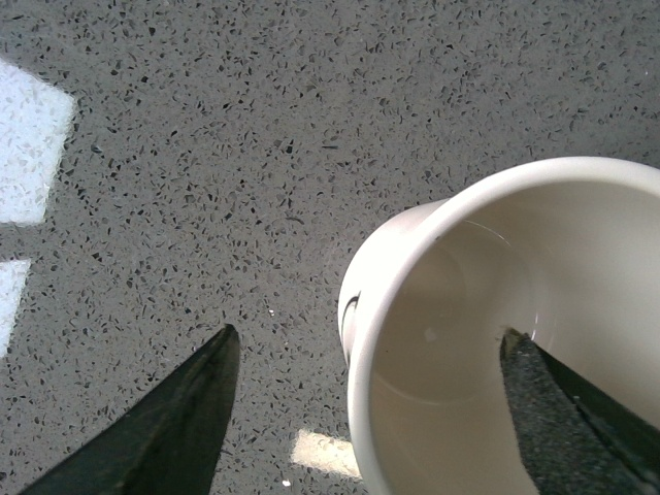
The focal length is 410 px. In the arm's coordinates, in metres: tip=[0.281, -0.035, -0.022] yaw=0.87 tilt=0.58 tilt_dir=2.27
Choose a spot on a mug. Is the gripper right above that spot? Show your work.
Mug: pixel (427, 320)
Where the gripper would land: (332, 314)
Error right in the picture ~ 0.037 m
Error up in the picture ~ -0.002 m
Picture right, in the arm's axes = (cos(yaw), sin(yaw)) = (cos(0.87), sin(0.87)) = (0.645, 0.764)
Picture up, in the arm's axes = (-sin(yaw), cos(yaw)) = (-0.764, 0.645)
Move = error right * picture right + error up * picture up = 0.037 * (0.645, 0.764) + (-0.002) * (-0.764, 0.645) = (0.025, 0.027) m
Target = tip + move = (0.281, -0.035) + (0.025, 0.027) = (0.306, -0.008) m
Distance to move = sqrt(0.025**2 + 0.027**2) = 0.037 m
Lined up (within 0.02 m)? 0.037 >= 0.02, so no
